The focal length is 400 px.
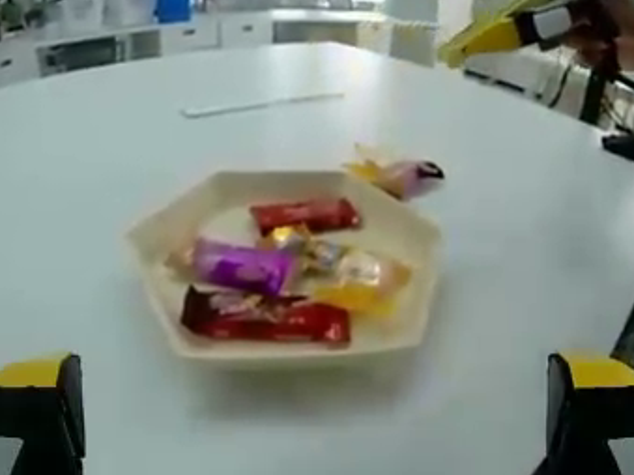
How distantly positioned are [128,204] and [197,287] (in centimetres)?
15.3

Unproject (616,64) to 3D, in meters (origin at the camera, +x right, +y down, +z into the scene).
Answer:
(0.300, -0.159, 0.279)

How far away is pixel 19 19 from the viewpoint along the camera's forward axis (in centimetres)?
380.4

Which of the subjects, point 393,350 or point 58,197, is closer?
point 393,350

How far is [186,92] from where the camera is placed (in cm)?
67.4

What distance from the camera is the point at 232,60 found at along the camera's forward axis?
93.4 cm

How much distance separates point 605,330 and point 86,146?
596 millimetres

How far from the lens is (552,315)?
252mm

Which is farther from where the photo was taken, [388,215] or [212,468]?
[388,215]

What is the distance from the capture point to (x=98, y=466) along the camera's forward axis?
0.15m

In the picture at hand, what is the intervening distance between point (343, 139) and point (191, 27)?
7.029ft

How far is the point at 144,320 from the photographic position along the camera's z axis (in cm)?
23.2

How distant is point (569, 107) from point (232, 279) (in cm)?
278.7

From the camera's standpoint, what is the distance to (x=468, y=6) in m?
3.70

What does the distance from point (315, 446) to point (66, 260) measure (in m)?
0.23

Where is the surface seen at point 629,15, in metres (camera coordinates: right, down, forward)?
(0.280, -0.183, 0.224)

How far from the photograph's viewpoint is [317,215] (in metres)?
0.31

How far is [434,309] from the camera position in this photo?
26.0cm

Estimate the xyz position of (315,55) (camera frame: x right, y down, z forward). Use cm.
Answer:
(-0.4, -52.4, 105.8)

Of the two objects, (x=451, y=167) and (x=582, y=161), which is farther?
(x=582, y=161)

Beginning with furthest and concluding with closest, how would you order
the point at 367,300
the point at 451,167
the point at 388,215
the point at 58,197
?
the point at 451,167 → the point at 58,197 → the point at 388,215 → the point at 367,300

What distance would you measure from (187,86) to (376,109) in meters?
0.37

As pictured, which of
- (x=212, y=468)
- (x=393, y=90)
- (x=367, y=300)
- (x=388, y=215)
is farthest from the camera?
(x=393, y=90)
